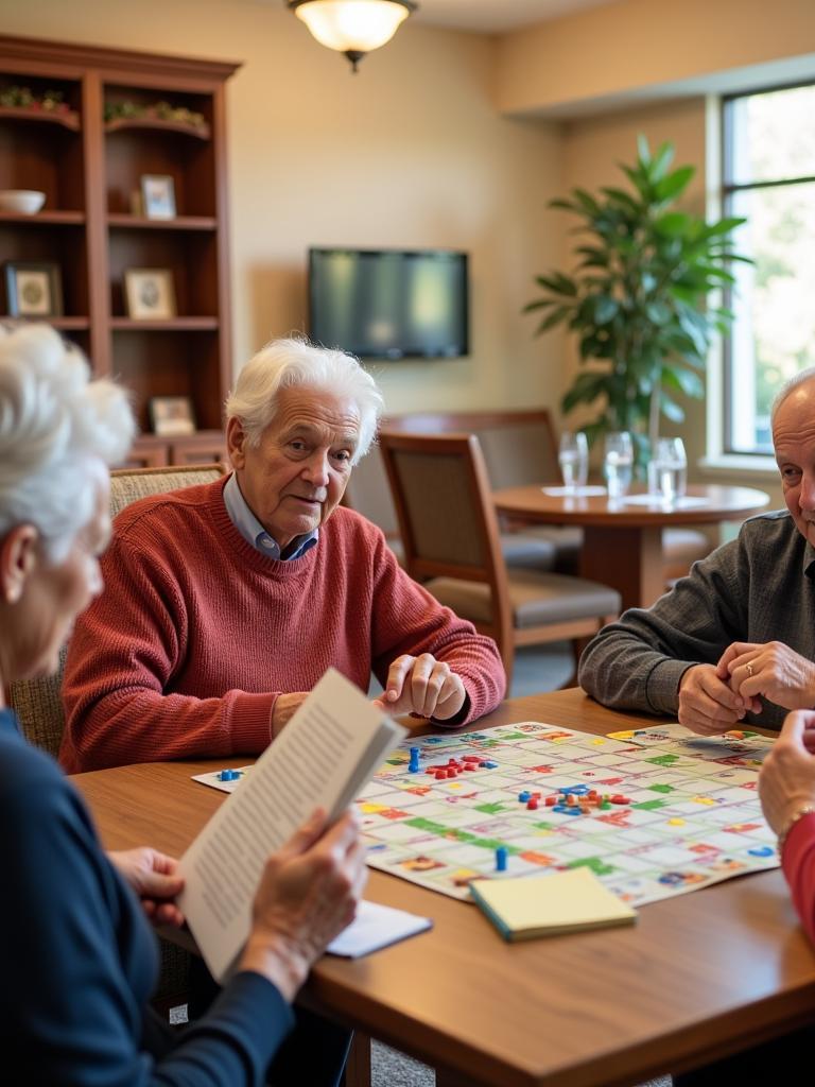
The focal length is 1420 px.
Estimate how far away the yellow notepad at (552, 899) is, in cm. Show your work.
Edge pixels: (470, 885), (635, 916)
Actual size ≈ 15.2 cm
Size in the image = sqrt((635 - 470)^2 + (916 - 885)^2) = 168 px
Distance = focal length * actual size / size in the image = 1420 * 15.2 / 168 = 128.5 cm
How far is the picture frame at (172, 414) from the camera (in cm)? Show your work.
Edge pixels: (150, 416), (193, 416)
Actual size ≈ 19.0 cm
Size in the image = 193 - 150 = 43 px
Distance = focal length * actual size / size in the image = 1420 * 19.0 / 43 = 627.4 cm
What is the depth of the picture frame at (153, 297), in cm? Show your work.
Edge pixels: (150, 268), (150, 321)
Actual size ≈ 22.7 cm
Size in the image = 321 - 268 = 53 px
Distance = focal length * actual size / size in the image = 1420 * 22.7 / 53 = 608.2 cm
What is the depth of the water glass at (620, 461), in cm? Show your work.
Edge pixels: (618, 432), (618, 499)
Actual size ≈ 24.5 cm
Size in the image = 499 - 432 = 67 px
Distance = focal length * actual size / size in the image = 1420 * 24.5 / 67 = 519.3 cm
